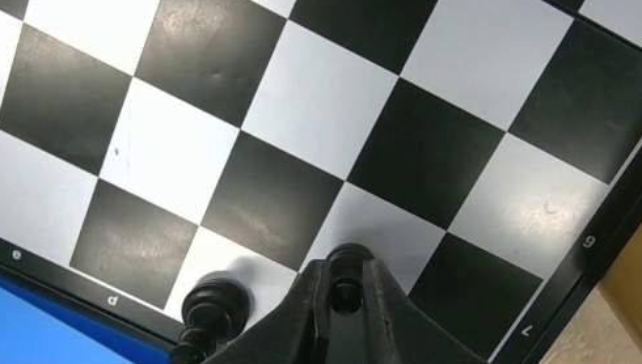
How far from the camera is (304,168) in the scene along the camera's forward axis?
0.512ft

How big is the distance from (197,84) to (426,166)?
6.4 cm

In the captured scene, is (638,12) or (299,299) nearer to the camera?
(299,299)

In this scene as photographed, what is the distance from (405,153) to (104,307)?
0.341 feet

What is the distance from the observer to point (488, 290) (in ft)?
0.523

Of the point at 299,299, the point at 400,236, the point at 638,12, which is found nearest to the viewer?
the point at 299,299

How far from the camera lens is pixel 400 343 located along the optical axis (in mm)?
87

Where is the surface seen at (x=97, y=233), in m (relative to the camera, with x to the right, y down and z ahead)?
(-0.065, 0.015, 0.170)

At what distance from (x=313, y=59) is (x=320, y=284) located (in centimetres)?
5.9

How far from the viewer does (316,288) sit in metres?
0.119

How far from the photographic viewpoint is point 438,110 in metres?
0.147

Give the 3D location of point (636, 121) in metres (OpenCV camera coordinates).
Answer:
(0.080, -0.016, 0.141)

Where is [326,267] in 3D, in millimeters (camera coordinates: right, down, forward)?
(2, 21, 138)

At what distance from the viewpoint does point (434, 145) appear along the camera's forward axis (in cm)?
15.0

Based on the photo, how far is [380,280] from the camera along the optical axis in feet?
0.403

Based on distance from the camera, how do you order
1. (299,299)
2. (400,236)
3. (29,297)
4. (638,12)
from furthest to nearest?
(29,297), (400,236), (638,12), (299,299)

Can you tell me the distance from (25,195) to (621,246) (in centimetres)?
17.0

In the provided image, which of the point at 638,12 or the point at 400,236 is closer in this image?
the point at 638,12

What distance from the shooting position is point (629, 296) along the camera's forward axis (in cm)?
14.0

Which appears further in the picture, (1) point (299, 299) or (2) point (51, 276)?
(2) point (51, 276)

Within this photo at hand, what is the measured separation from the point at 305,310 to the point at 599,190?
9.1cm

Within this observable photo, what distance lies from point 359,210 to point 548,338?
0.068 m

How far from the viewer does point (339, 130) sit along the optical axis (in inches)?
5.98
